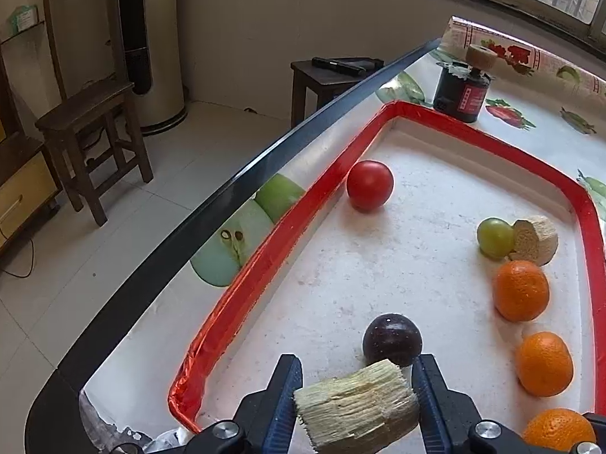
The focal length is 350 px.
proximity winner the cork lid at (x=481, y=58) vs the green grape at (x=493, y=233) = The green grape.
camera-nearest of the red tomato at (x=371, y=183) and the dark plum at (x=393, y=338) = The dark plum.
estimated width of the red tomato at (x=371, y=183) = 0.03 meters.
